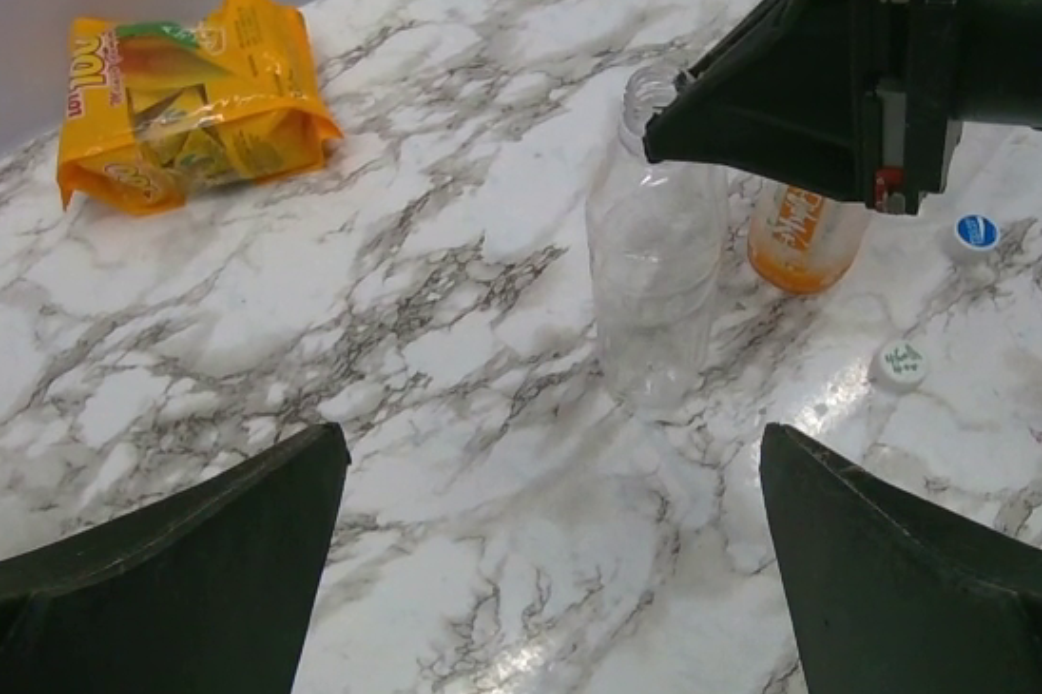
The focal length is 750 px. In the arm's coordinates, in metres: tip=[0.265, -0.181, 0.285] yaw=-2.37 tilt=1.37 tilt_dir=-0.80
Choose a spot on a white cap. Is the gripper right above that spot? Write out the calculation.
White cap: at (900, 367)
Spot straight below the gripper: (591, 634)
Error right in the image ≈ 0.181 m
Error up in the image ≈ 0.142 m
Image right, in the arm's axes = (cos(yaw), sin(yaw)) = (cos(-2.37), sin(-2.37)) = (-0.717, -0.697)
Image up, in the arm's axes = (-sin(yaw), cos(yaw)) = (0.697, -0.717)
Move = error right × image right + error up × image up = 0.181 × (-0.717, -0.697) + 0.142 × (0.697, -0.717) = (-0.031, -0.228) m
New position = tip + move = (0.265, -0.181) + (-0.031, -0.228) = (0.234, -0.409) m
Length of the move = √((-0.031)² + (-0.228)²) = 0.230 m
Lined up (within 0.02 m)? 0.230 ≥ 0.02, so no
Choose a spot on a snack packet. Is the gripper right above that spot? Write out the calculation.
Snack packet: at (177, 111)
Spot straight below the gripper: (591, 634)
Error right in the image ≈ -0.261 m
Error up in the image ≈ 0.310 m
Image right, in the arm's axes = (cos(yaw), sin(yaw)) = (cos(-2.37), sin(-2.37)) = (-0.717, -0.697)
Image up, in the arm's axes = (-sin(yaw), cos(yaw)) = (0.697, -0.717)
Move = error right × image right + error up × image up = -0.261 × (-0.717, -0.697) + 0.310 × (0.697, -0.717) = (0.403, -0.040) m
New position = tip + move = (0.265, -0.181) + (0.403, -0.040) = (0.668, -0.221) m
Length of the move = √(0.403² + (-0.040)²) = 0.405 m
Lined up (within 0.02 m)? 0.405 ≥ 0.02, so no
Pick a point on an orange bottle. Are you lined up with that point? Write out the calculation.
Orange bottle: at (807, 236)
Spot straight below the gripper: (591, 634)
Error right in the image ≈ 0.122 m
Error up in the image ≈ 0.193 m
Image right, in the arm's axes = (cos(yaw), sin(yaw)) = (cos(-2.37), sin(-2.37)) = (-0.717, -0.697)
Image up, in the arm's axes = (-sin(yaw), cos(yaw)) = (0.697, -0.717)
Move = error right × image right + error up × image up = 0.122 × (-0.717, -0.697) + 0.193 × (0.697, -0.717) = (0.047, -0.223) m
New position = tip + move = (0.265, -0.181) + (0.047, -0.223) = (0.312, -0.404) m
Length of the move = √(0.047² + (-0.223)²) = 0.228 m
Lined up (within 0.02 m)? 0.228 ≥ 0.02, so no
